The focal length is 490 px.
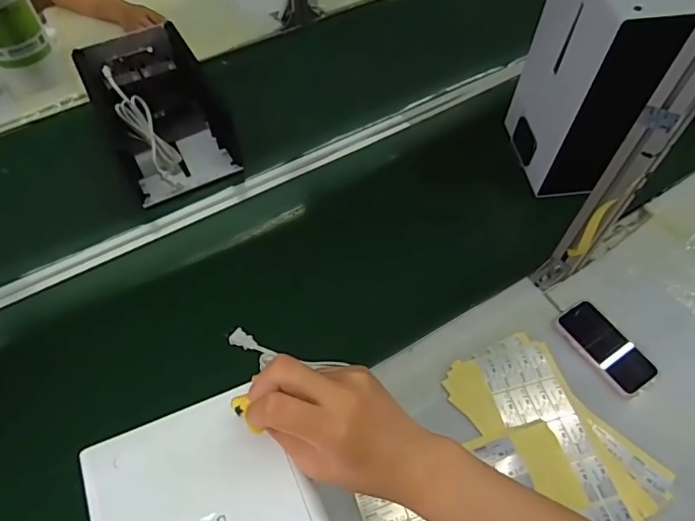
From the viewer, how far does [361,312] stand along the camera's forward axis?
3.149 feet

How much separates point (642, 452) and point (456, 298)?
0.354 meters

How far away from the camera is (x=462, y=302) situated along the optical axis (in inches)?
34.32

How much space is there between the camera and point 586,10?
2.420ft

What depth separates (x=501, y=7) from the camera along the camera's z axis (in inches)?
49.86

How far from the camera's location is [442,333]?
2.452 feet

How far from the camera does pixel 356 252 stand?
103.1 cm

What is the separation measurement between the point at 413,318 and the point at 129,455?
649 millimetres

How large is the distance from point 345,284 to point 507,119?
464 mm

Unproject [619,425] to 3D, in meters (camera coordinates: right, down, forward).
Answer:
(0.379, 0.231, 0.689)

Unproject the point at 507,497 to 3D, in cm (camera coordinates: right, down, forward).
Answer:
(10.4, 15.6, 32.1)

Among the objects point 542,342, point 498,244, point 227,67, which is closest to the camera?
point 542,342

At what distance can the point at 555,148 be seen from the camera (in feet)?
2.817

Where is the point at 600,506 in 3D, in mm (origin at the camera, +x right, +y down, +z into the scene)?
(324, 315, 628)

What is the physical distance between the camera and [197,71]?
1002 millimetres

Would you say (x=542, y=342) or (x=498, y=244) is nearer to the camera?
(x=542, y=342)

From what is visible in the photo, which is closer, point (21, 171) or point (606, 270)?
point (606, 270)

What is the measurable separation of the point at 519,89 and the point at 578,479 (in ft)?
2.281

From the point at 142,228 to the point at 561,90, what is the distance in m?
0.762

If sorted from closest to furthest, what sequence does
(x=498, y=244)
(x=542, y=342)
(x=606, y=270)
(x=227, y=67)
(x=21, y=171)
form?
(x=542, y=342) → (x=606, y=270) → (x=498, y=244) → (x=21, y=171) → (x=227, y=67)

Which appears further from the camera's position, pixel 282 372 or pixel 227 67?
pixel 227 67

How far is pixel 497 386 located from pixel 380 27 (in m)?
0.927

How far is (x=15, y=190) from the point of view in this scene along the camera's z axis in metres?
1.013
